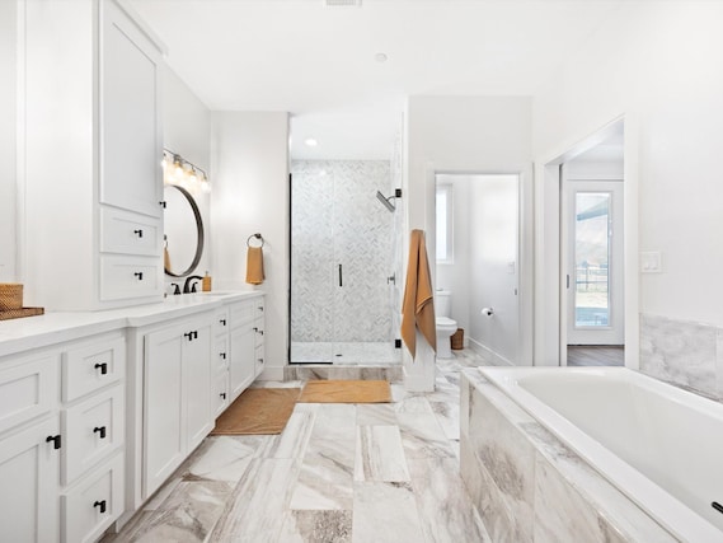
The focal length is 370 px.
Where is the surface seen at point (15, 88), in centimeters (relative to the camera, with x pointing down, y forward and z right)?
(-75, 154, -142)

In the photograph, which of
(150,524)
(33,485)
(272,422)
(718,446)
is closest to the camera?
(33,485)

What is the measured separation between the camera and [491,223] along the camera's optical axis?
4075 mm

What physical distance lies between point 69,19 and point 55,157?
578 mm

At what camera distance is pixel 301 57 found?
2.63 m

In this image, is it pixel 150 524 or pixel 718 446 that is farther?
pixel 150 524

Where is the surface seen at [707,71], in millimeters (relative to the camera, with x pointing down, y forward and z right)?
(-834, 1555, 1447)

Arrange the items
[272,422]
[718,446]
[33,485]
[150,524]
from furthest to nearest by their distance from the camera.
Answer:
[272,422], [150,524], [718,446], [33,485]

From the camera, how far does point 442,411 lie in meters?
2.71

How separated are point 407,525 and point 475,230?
11.9 feet

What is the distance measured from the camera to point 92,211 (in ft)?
5.15

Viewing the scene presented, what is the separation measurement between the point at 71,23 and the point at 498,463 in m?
2.42

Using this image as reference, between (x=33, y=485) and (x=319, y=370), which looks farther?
(x=319, y=370)

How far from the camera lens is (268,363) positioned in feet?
11.3

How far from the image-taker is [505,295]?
3.72 meters

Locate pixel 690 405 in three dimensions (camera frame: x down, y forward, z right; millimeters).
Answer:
(485, 1349, 1195)

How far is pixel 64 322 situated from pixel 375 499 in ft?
4.65

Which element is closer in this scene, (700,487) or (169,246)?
(700,487)

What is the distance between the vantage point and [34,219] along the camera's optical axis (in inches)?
61.8

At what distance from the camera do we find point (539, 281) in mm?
3049

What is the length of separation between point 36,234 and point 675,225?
2808 millimetres

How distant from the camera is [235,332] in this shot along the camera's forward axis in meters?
2.63

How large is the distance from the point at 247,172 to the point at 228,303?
1497 millimetres
